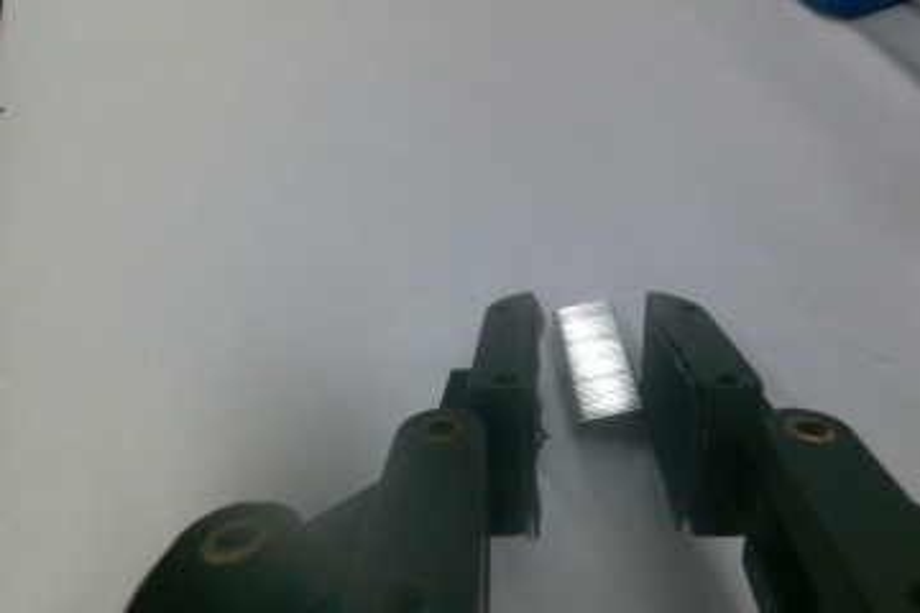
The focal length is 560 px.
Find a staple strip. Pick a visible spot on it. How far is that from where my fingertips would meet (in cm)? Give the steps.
Where the fingertips would meet: pixel (584, 338), depth ≈ 11.2 cm
Staple strip: pixel (596, 361), depth ≈ 9.6 cm
Forward = object depth - fingertip depth = 9.6 - 11.2 = -1.6 cm
Right of the fingertips ≈ 0.1 cm
Down from the fingertips ≈ 0.3 cm
Distance = sqrt(forward^2 + right^2 + down^2) = sqrt((-1.6)^2 + 0.1^2 + 0.3^2) = 1.6 cm
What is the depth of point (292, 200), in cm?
14.0
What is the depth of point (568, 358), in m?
0.096
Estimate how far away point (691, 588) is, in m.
0.094
